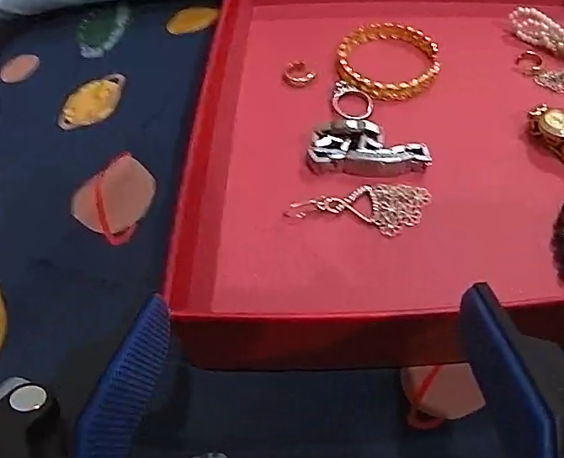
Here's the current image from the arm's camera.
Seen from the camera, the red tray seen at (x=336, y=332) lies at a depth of 14.8cm.
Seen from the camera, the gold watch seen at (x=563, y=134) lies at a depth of 21.3cm.
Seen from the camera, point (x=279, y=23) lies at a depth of 29.9cm.
